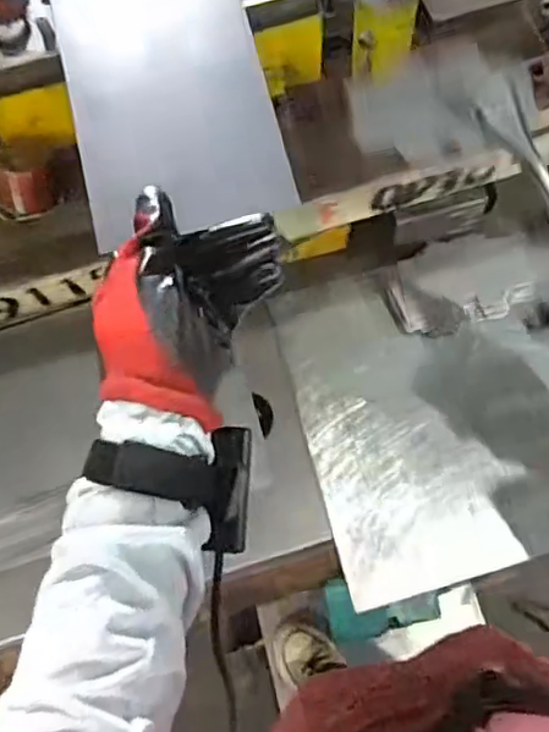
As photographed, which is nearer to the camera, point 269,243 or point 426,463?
point 269,243

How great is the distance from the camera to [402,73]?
40.7cm

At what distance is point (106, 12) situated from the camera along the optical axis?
43.4cm

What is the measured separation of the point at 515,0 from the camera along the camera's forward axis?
0.493 metres

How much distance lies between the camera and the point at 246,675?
52.65 inches

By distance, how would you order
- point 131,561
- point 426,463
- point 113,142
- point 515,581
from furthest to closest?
point 515,581 > point 426,463 > point 113,142 > point 131,561

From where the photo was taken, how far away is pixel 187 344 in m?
0.366

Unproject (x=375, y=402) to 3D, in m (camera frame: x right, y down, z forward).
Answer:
(0.084, 0.030, 0.574)

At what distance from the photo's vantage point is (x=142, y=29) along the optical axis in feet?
1.417

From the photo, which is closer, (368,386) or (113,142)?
(113,142)

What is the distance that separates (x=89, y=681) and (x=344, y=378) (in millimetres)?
319

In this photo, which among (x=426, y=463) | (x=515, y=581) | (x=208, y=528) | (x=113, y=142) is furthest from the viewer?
(x=515, y=581)

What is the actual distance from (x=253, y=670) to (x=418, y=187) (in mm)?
1089

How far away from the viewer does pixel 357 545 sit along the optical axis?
0.544 m

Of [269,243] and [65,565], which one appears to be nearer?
[65,565]

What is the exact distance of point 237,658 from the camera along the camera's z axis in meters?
1.339

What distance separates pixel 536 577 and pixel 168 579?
1.071 m

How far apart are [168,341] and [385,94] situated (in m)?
0.202

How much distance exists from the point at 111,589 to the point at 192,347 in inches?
4.80

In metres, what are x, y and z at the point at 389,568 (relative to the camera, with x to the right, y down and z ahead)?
(0.088, 0.153, 0.540)

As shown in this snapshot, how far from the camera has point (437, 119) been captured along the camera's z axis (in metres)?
0.402

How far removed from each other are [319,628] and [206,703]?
0.239m

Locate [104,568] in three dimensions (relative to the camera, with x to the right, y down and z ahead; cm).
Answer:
(-7.7, 9.2, 33.1)
